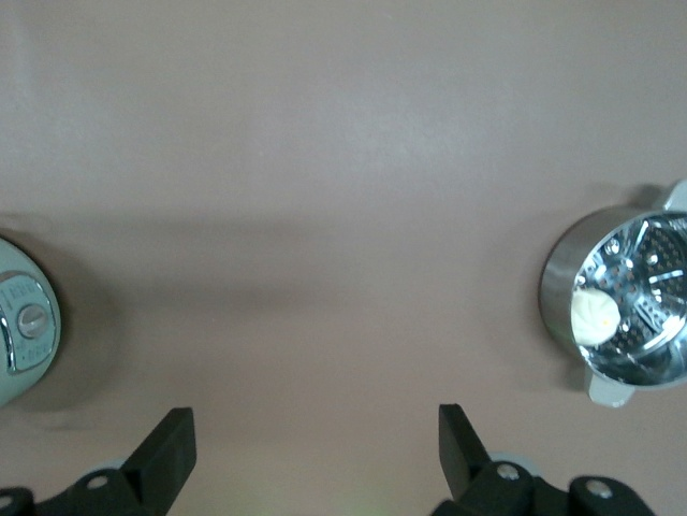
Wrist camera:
Question: How far is the point at (271,414) from me, looking through this camera? I need it in cm. Reply in plain English.
Answer: About 62.2 cm.

Question: Distance of the point at (399,397) from the lens? I need it in cm. Reply in plain English.
Answer: The depth is 62.3 cm.

Question: What depth does the camera see the point at (430,245) at? I need it in cm. Reply in plain English.
Answer: 57.6 cm from the camera.

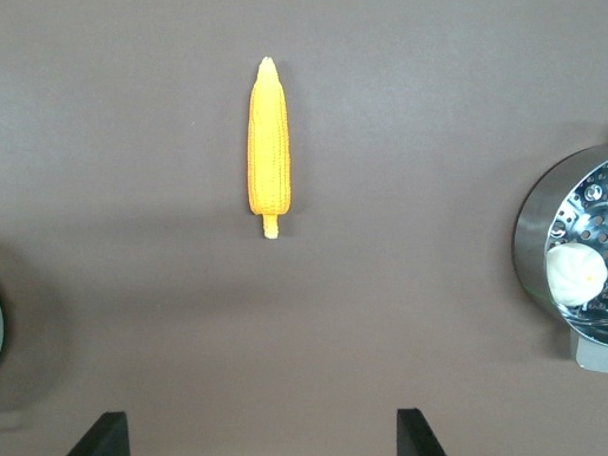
Question: How far is the point at (582,403) from me, looking through this camera? I need it in cm. Reply in plain English.
Answer: About 62.9 cm.

Question: Distance of the point at (229,67) from the lens? I need it in cm. Reply in plain English.
Answer: The depth is 55.0 cm.

Question: What depth does the camera see the point at (157,280) at? I need it in cm. Reply in plain English.
Answer: 59.4 cm from the camera.

